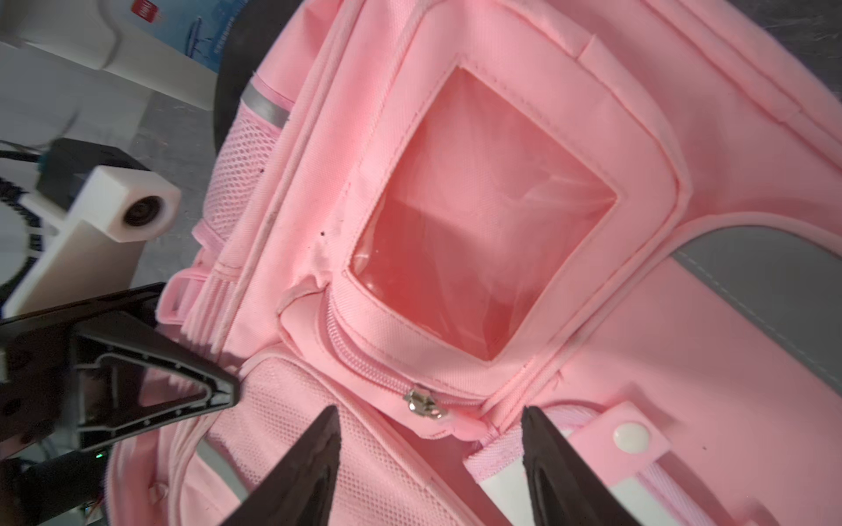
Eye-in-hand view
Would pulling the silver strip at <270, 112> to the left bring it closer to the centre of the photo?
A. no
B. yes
A. no
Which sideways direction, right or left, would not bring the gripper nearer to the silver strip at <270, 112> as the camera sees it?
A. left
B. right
B. right
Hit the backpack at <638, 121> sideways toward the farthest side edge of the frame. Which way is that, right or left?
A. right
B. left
B. left
